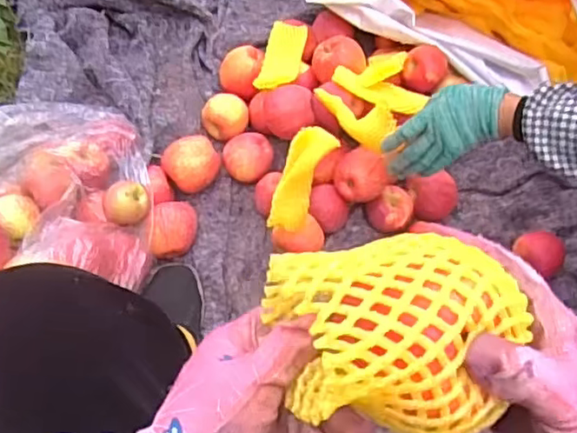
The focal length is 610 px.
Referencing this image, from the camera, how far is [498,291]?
26.5cm

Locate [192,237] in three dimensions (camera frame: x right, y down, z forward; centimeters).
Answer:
(-14.3, 3.2, 90.9)

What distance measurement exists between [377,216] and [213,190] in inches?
10.25

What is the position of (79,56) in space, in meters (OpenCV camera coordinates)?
(-0.349, -0.268, 1.021)

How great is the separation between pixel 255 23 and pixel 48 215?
521mm

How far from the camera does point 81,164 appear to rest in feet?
2.882

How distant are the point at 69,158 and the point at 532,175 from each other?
71.6cm

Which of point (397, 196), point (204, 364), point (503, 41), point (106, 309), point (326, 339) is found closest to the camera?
point (326, 339)

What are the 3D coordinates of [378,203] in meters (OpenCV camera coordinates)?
(0.136, -0.019, 0.923)

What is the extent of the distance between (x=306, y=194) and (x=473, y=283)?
0.567 m

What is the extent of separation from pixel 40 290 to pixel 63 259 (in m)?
0.350

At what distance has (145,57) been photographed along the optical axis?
1018 millimetres

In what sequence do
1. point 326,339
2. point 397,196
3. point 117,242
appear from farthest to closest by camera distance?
point 397,196, point 117,242, point 326,339

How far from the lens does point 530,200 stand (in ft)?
3.183

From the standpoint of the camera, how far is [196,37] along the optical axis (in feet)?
3.407

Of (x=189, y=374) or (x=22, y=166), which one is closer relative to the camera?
(x=189, y=374)

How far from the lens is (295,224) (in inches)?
33.11

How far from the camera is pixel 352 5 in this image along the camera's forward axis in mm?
999

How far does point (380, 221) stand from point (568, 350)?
644 millimetres

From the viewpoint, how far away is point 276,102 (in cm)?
93.6

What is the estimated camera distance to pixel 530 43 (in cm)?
101.3

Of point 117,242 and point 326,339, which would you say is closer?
point 326,339
